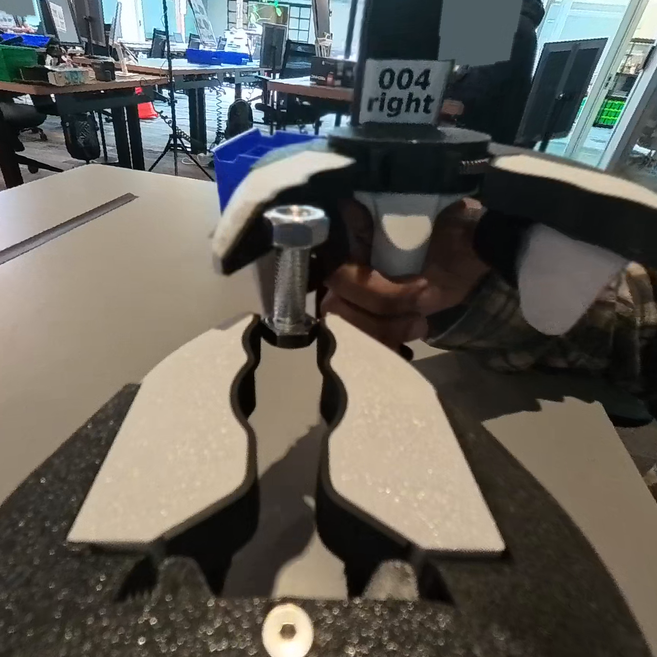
> Which is farther from the spot the photo was taken from, the silver bolt at (292, 277) or the grey table at (13, 363)?
(1) the grey table
(2) the silver bolt
1
> Need to know how much deeper the surface at (281, 162) is than the surface at (596, 576).
(1) 18 cm
(2) 9 cm
(3) 33 cm
2
> More than 40 cm between the camera and the surface at (371, 111)?
(1) No
(2) Yes
1
> Under 65 cm from the camera, the surface at (651, 288)?
(1) Yes
(2) No
1
> Compute the depth of the surface at (74, 354) in camera coordinates.
(1) 19 cm
(2) 49 cm
(3) 12 cm
(4) 31 cm
4
> Depth estimate for the surface at (132, 480), please.
(1) 4 cm
(2) 7 cm
(3) 1 cm
(4) 2 cm
2
